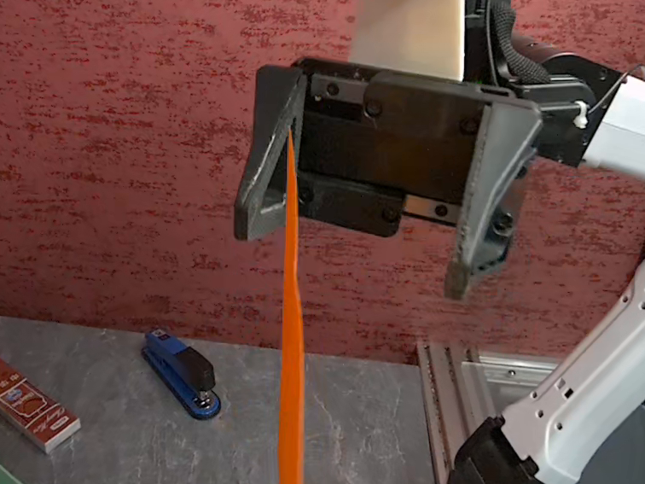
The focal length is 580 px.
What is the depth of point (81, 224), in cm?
83.6
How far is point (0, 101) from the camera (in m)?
0.772
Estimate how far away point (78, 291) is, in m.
0.883
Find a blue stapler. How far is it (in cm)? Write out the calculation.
Position in the image: (176, 361)
Endpoints: (153, 330), (218, 411)
Apparent span = √((218 − 153)² + (411 − 330)²) = 104 px
True span ≈ 14.4 cm
Distance from the camera = focal length × true span ÷ apparent span = 580 × 14.4 ÷ 104 = 80.3 cm
